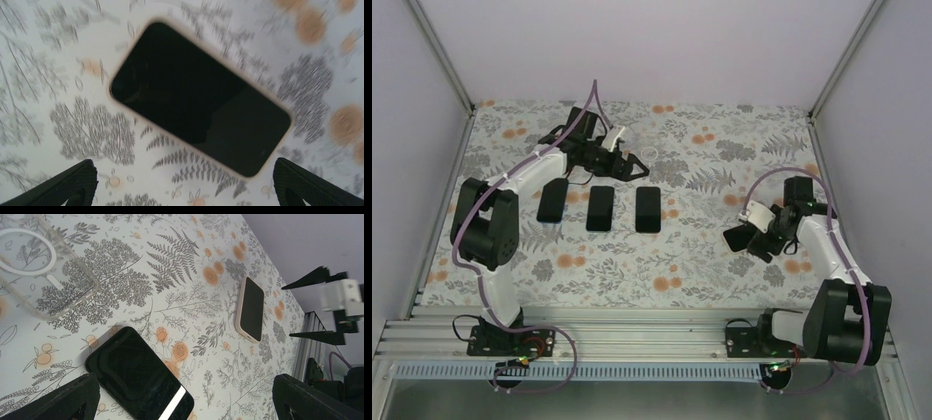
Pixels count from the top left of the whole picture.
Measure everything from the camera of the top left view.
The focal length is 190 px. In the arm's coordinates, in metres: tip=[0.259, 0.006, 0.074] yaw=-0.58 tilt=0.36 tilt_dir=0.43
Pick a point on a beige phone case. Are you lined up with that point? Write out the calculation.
Beige phone case: at (202, 98)
Where the gripper would land: (174, 138)
Gap right in the picture ≈ 0.022 m
Gap up in the picture ≈ 0.031 m
Picture right, in the arm's axes = (cos(yaw), sin(yaw)) = (cos(-0.58), sin(-0.58)) = (0.836, -0.548)
Picture up, in the arm's axes = (-sin(yaw), cos(yaw)) = (0.548, 0.836)
Move = gap right × picture right + gap up × picture up = 0.022 × (0.836, -0.548) + 0.031 × (0.548, 0.836) = (0.035, 0.014) m
Goal = tip + move = (0.259, 0.006) + (0.035, 0.014) = (0.294, 0.020) m
Length of the move = √(0.035² + 0.014²) = 0.038 m
Lined up (within 0.02 m)? 0.038 ≥ 0.02, so no
